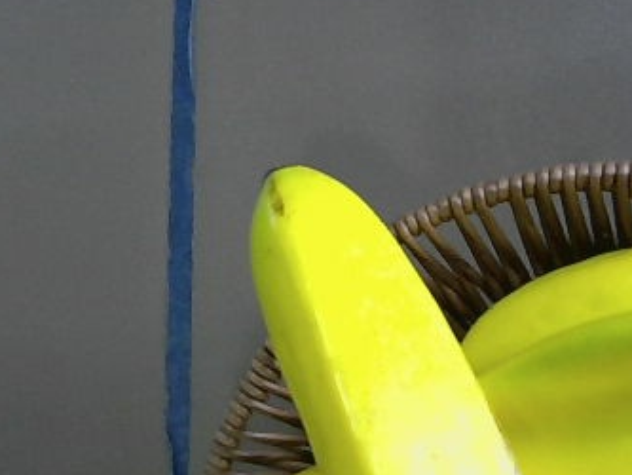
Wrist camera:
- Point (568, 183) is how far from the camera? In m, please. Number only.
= 0.221
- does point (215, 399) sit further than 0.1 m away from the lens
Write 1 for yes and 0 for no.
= 1
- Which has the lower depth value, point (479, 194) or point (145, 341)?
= point (479, 194)
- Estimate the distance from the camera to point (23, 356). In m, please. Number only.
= 0.332
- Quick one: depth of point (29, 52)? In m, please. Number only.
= 0.347
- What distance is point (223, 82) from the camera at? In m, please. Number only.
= 0.314
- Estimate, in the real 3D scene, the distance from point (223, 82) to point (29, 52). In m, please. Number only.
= 0.086
